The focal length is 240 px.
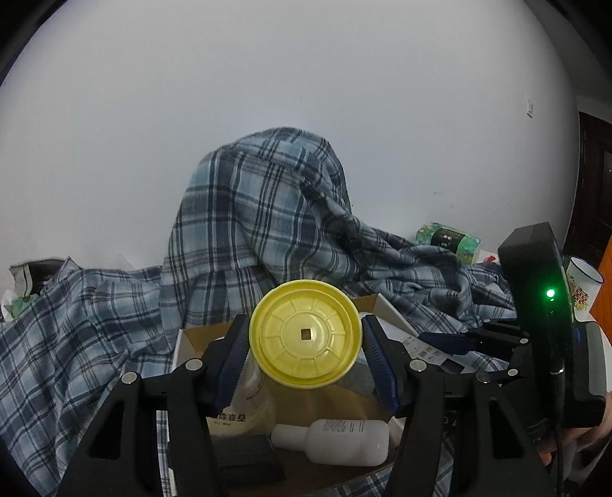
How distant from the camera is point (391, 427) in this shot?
133 mm

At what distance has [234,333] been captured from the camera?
96 millimetres

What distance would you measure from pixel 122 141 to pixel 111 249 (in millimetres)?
192

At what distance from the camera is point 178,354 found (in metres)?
0.20

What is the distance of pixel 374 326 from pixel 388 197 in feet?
1.39

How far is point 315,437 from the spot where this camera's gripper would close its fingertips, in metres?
0.10

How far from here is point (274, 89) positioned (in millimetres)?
304

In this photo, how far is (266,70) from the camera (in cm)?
28.4

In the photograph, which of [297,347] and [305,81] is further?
[305,81]

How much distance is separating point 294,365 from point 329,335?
0.02 metres

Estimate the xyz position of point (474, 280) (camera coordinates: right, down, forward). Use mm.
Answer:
(263, 35, 298)

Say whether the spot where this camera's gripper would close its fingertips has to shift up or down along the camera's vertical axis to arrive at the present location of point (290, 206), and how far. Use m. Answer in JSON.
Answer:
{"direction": "up", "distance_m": 0.089}

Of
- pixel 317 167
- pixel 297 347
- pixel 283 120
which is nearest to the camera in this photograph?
pixel 297 347

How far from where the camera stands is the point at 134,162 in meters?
0.28

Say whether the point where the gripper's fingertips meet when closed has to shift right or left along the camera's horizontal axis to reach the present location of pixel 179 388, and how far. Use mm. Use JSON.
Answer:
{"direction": "left", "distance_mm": 41}

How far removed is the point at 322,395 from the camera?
7.98 inches

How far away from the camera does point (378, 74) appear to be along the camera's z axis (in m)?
0.33

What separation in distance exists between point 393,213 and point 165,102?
19.51 inches

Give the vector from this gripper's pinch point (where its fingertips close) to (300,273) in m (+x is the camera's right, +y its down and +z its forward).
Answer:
(-0.006, -0.017, 0.145)

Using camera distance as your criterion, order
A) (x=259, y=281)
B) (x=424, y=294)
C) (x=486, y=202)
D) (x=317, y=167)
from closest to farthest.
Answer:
(x=317, y=167), (x=259, y=281), (x=424, y=294), (x=486, y=202)

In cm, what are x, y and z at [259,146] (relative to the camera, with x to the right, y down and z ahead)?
(-4.8, -11.7, 22.5)

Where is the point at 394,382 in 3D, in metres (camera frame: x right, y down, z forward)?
(0.030, 0.043, 0.068)

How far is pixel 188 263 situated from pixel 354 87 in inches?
15.52

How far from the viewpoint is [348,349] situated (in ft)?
0.36

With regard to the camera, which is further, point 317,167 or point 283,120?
point 283,120

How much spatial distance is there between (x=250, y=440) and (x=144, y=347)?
184mm

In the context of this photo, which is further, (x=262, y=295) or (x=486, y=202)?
(x=486, y=202)
